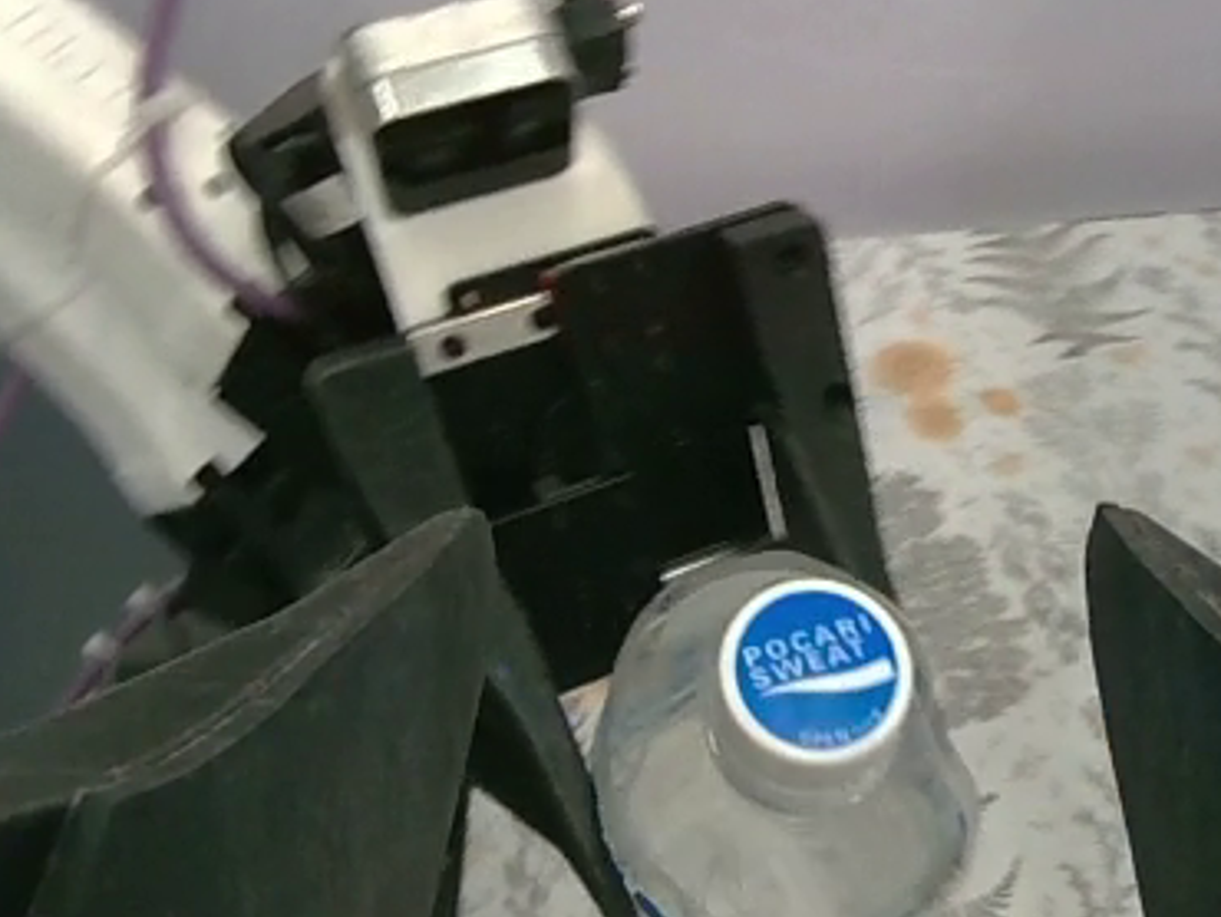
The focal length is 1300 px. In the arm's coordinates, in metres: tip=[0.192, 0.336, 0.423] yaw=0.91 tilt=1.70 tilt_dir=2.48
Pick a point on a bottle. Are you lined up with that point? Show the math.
Bottle: at (783, 783)
Going straight down, the gripper lands at: (802, 802)
Gap right in the picture ≈ -0.003 m
Gap up in the picture ≈ 0.004 m
Picture right, in the arm's axes = (cos(yaw), sin(yaw)) = (cos(0.91), sin(0.91)) = (0.614, 0.790)
Picture up, in the arm's axes = (-sin(yaw), cos(yaw)) = (-0.790, 0.614)
Move = gap right · picture right + gap up · picture up = -0.003 · (0.614, 0.790) + 0.004 · (-0.790, 0.614) = (-0.005, 0.000) m
Target = tip + move = (0.192, 0.336) + (-0.005, 0.000) = (0.187, 0.336) m
Distance to move = √((-0.005)² + 0.000²) = 0.005 m
Lined up (within 0.02 m)? 0.005 < 0.02, so yes
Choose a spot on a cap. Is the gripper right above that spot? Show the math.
Cap: at (813, 667)
Going straight down, the gripper lands at: (802, 802)
Gap right in the picture ≈ 0.002 m
Gap up in the picture ≈ 0.015 m
Picture right, in the arm's axes = (cos(yaw), sin(yaw)) = (cos(0.91), sin(0.91)) = (0.614, 0.790)
Picture up, in the arm's axes = (-sin(yaw), cos(yaw)) = (-0.790, 0.614)
Move = gap right · picture right + gap up · picture up = 0.002 · (0.614, 0.790) + 0.015 · (-0.790, 0.614) = (-0.011, 0.011) m
Target = tip + move = (0.192, 0.336) + (-0.011, 0.011) = (0.181, 0.347) m
Distance to move = √((-0.011)² + 0.011²) = 0.016 m
Lined up (within 0.02 m)? 0.016 < 0.02, so yes
